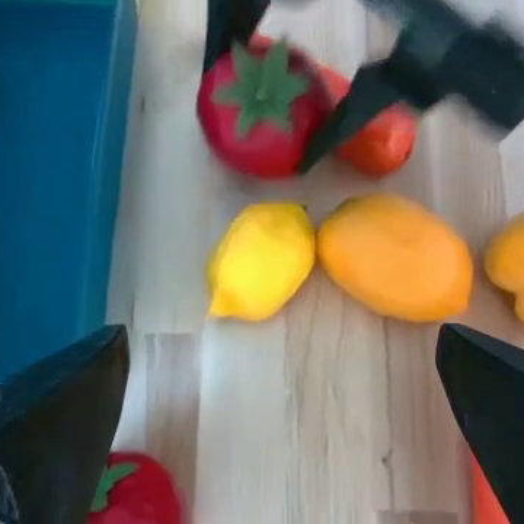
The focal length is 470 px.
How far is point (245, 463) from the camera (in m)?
0.236
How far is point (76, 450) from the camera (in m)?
0.081
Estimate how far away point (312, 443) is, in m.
0.240
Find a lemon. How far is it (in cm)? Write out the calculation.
Position in the image: (259, 267)
Endpoints: (261, 204), (261, 319)
Apparent span = 319 - 204 = 115 px
Physical span ≈ 5.6 cm
Distance = focal length * physical span / apparent span = 470 * 5.6 / 115 = 22.9 cm
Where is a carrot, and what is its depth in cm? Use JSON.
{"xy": [376, 150], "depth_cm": 25.5}
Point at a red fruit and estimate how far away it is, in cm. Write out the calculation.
Position in the image: (262, 95)
Endpoints: (227, 163), (292, 49)
Apparent span = sqrt((292 - 227)^2 + (163 - 49)^2) = 131 px
Physical span ≈ 5.8 cm
Distance = focal length * physical span / apparent span = 470 * 5.8 / 131 = 20.8 cm
